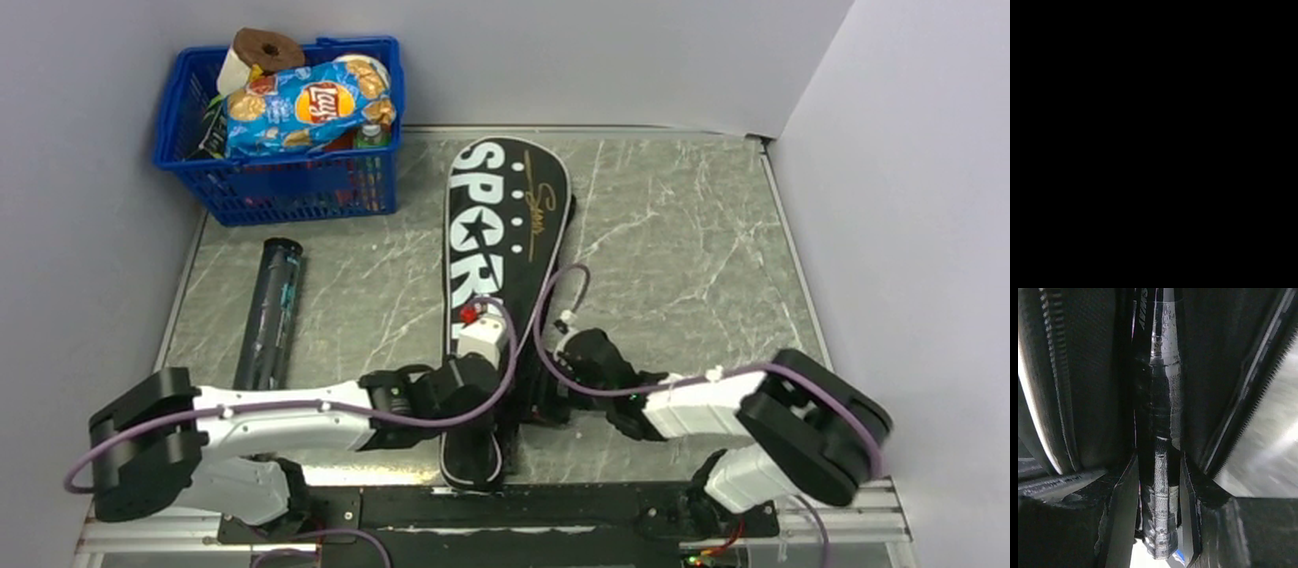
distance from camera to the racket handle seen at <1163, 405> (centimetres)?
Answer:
11.7 cm.
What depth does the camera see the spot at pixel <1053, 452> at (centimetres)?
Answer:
9.4 cm.
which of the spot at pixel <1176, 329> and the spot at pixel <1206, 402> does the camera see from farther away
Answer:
The spot at pixel <1206, 402>.
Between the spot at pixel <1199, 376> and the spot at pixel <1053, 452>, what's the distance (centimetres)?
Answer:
8.5 cm.
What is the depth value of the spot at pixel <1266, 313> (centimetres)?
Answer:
9.0 cm.
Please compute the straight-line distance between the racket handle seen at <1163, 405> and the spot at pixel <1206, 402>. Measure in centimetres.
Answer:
3.2 cm.
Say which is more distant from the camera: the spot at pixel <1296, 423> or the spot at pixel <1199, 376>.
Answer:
The spot at pixel <1199, 376>.
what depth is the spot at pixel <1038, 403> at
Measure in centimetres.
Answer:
7.2 cm.
